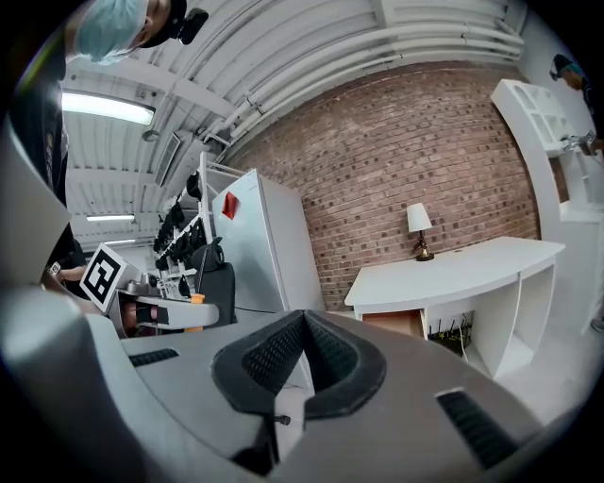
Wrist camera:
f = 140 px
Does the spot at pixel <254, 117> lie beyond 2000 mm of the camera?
no
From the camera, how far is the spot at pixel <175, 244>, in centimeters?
approx. 141.9 cm
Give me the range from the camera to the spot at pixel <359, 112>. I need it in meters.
approx. 1.035 m
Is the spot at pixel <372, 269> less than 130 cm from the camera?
yes
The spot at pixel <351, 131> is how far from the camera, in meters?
approx. 1.091 m
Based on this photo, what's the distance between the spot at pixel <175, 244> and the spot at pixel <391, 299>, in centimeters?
approx. 215.1 cm
